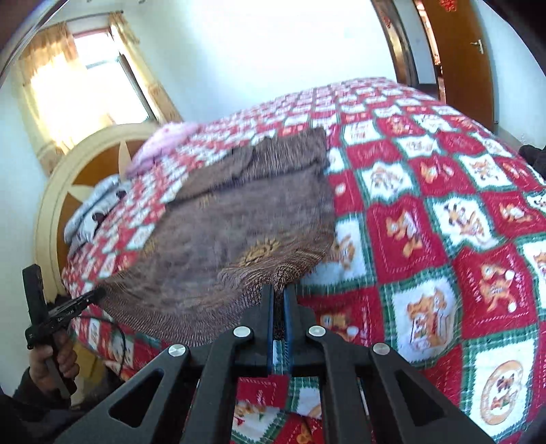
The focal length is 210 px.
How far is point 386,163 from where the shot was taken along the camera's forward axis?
0.895 ft

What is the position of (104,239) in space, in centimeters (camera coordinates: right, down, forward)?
(-62.3, 1.6, 57.8)

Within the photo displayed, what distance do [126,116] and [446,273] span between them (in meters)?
2.22

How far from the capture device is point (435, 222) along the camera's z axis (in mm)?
181

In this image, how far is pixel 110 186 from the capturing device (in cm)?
91.3

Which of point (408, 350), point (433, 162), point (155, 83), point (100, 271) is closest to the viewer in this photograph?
point (408, 350)

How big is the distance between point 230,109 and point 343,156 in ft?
7.44

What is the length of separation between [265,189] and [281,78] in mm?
2141

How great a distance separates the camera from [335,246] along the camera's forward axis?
0.22 meters

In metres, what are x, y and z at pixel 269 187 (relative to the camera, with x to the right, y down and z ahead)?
(-0.009, -0.078, 0.342)

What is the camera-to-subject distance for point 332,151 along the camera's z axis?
360 millimetres

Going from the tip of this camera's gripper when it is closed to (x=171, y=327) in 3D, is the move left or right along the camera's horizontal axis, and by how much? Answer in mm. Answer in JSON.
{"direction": "left", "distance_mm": 128}

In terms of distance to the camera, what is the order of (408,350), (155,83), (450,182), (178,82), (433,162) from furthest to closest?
(178,82) → (155,83) → (433,162) → (450,182) → (408,350)

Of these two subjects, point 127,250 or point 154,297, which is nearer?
point 154,297

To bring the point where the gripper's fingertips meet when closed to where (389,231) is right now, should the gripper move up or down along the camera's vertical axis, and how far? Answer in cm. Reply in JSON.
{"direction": "up", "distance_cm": 4.0}

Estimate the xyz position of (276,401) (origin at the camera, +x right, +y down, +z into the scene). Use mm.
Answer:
(2, 157, 152)

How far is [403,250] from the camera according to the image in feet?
0.60

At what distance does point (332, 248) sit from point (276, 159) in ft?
0.84

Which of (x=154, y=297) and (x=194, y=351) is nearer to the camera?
(x=194, y=351)

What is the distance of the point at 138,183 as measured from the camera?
1004mm

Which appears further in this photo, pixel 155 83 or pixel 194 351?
pixel 155 83

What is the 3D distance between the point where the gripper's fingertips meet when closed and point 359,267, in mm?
104

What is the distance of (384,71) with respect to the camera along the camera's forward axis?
4.905ft

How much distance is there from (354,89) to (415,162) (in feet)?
2.46

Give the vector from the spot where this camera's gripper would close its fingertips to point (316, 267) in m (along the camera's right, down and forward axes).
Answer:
(0.041, -0.002, 0.083)

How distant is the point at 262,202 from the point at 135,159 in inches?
58.43

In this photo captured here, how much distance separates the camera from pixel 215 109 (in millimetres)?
2089
